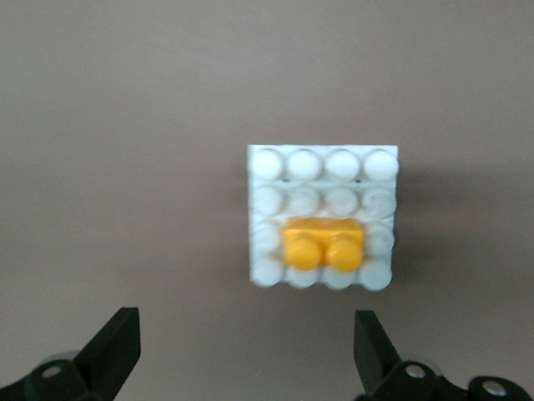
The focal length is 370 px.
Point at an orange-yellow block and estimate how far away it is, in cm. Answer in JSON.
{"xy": [316, 241], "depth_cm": 29.1}
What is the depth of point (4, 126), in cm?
34.4
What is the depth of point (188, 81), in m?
0.317
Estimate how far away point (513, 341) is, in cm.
33.5
